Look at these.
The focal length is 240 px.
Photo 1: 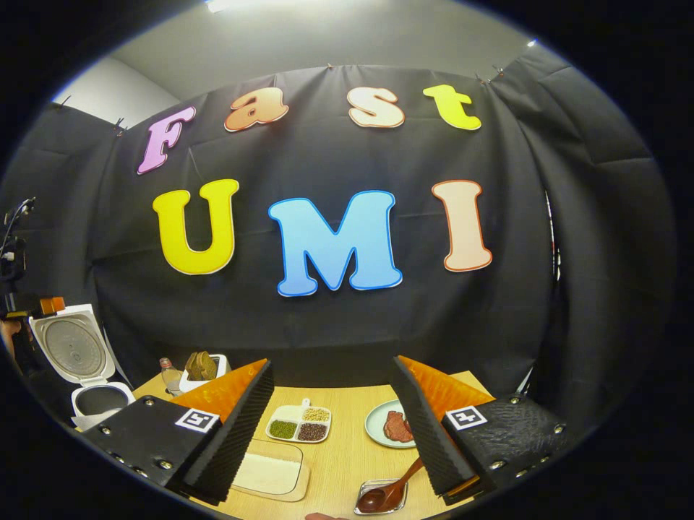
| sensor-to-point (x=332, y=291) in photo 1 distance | 64.7cm |
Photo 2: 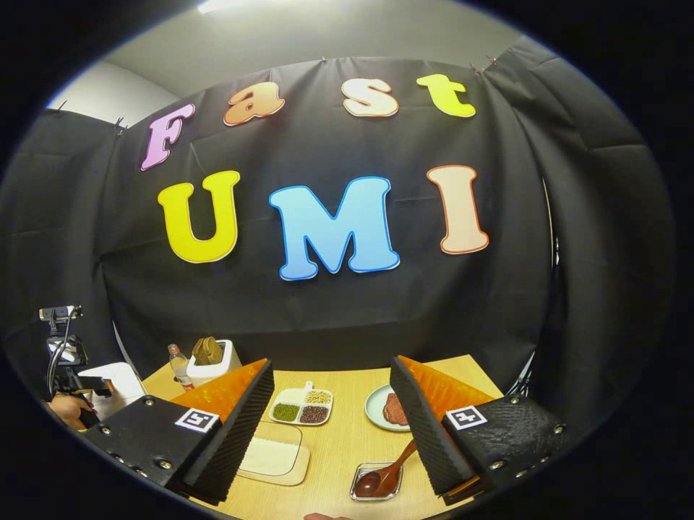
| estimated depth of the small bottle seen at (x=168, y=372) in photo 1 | 40.1cm |
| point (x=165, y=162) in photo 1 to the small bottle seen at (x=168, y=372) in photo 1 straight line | 78.4cm |
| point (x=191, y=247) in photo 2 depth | 65.1cm |
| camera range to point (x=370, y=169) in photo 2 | 65.9cm |
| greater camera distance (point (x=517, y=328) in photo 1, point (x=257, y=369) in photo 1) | point (x=517, y=328) in photo 1 |
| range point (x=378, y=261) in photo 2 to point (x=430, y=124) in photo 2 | 58.6cm |
